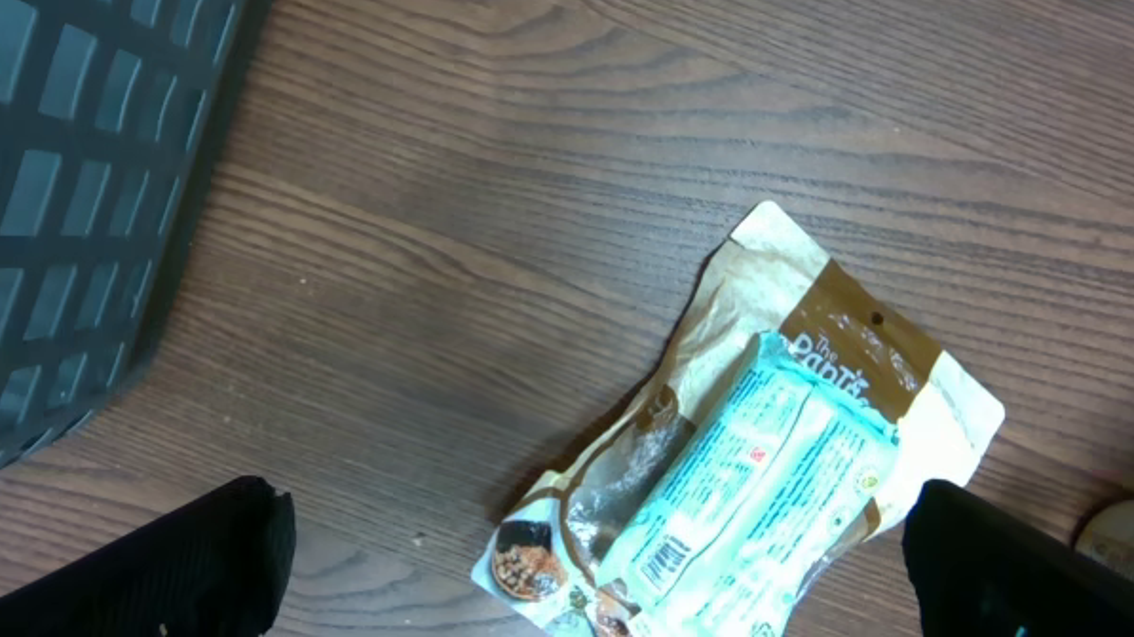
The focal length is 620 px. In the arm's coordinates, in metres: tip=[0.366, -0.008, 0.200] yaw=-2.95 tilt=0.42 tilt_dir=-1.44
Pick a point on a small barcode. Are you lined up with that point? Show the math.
Small barcode: at (665, 561)
Going straight down, the gripper lands at: (563, 349)
Error right in the picture: about 0.042 m
Error up in the picture: about -0.082 m
Picture right, in the arm's axes = (cos(yaw), sin(yaw)) = (cos(-2.95), sin(-2.95)) = (-0.982, -0.190)
Picture up, in the arm's axes = (-sin(yaw), cos(yaw)) = (0.190, -0.982)
Move = error right * picture right + error up * picture up = 0.042 * (-0.982, -0.190) + (-0.082) * (0.190, -0.982) = (-0.057, 0.073) m
New position = tip + move = (0.366, -0.008) + (-0.057, 0.073) = (0.309, 0.065) m
Distance to move = sqrt((-0.057)^2 + 0.073^2) = 0.093 m
Lined up (within 0.02 m)? 0.093 >= 0.02, so no
